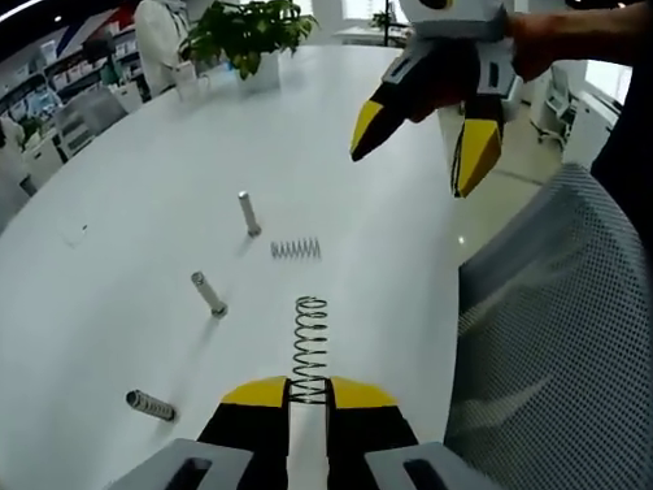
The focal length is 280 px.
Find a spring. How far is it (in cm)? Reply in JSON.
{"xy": [307, 247], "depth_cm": 30.2}
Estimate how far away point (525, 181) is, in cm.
166.6
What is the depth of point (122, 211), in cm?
39.3
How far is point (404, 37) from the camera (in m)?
2.23
